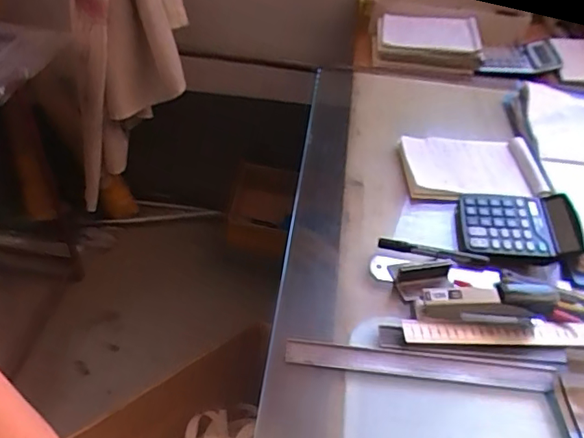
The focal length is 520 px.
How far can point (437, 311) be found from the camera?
615mm

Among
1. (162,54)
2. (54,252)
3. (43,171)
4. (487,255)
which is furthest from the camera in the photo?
(54,252)

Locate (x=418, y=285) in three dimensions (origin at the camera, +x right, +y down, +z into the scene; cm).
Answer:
(16.0, 8.5, 66.7)

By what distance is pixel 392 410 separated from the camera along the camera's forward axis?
0.541 metres

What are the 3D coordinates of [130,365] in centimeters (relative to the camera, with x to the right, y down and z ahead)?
(-45.9, 41.4, 143.9)

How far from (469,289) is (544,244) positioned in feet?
0.558

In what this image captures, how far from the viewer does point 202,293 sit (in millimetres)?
1620

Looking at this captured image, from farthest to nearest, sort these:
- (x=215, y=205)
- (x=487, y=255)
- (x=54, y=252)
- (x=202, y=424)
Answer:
(x=215, y=205) → (x=54, y=252) → (x=202, y=424) → (x=487, y=255)

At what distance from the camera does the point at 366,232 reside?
73.9 centimetres

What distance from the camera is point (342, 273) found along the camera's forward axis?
0.694 meters

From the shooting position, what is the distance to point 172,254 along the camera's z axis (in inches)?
67.59

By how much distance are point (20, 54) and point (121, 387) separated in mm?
884

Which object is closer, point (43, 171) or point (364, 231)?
point (364, 231)

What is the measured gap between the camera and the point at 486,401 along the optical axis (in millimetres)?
557

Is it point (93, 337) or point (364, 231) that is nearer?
point (364, 231)

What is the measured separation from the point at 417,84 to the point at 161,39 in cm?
65.0

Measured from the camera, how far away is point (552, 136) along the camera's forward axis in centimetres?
103.8

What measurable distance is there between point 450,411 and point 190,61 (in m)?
1.379

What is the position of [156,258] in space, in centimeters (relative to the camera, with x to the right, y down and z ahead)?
(-45.6, 13.3, 170.5)

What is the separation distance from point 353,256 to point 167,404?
20.27 inches

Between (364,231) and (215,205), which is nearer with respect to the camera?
(364,231)

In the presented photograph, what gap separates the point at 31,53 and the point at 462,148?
98.5cm

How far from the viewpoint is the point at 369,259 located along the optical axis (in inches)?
27.54
